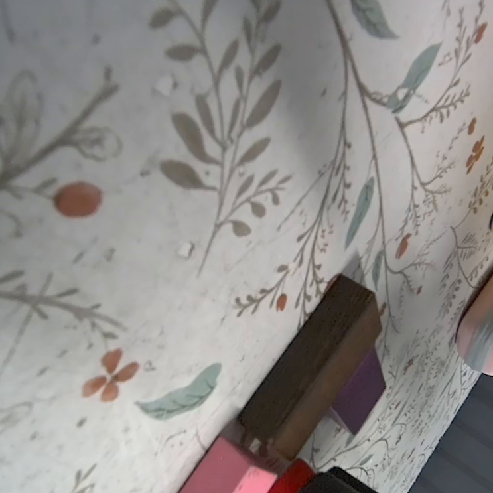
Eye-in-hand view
Operator: Need to know how long the brown block @ (281, 415) is before moving on.
Robot: 0.058 m.
Operator: Need the closer of the brown block @ (281, 415) and the purple block @ (361, 392) to the camera.
Robot: The brown block.
